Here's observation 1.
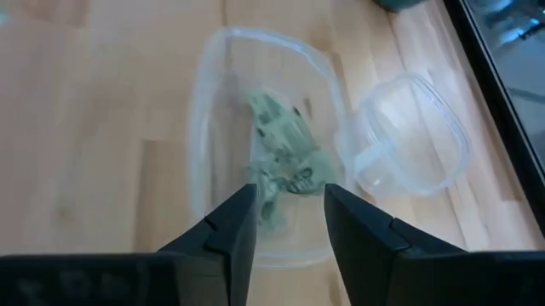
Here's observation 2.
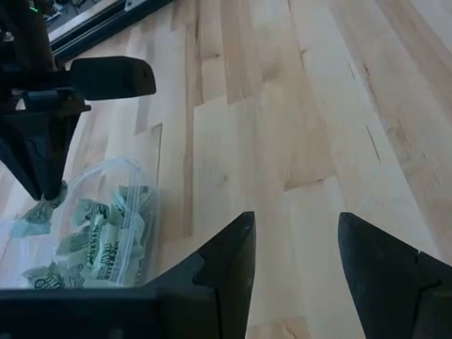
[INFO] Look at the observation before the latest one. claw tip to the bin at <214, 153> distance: 10 centimetres
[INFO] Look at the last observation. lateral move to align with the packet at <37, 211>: left: 19 centimetres
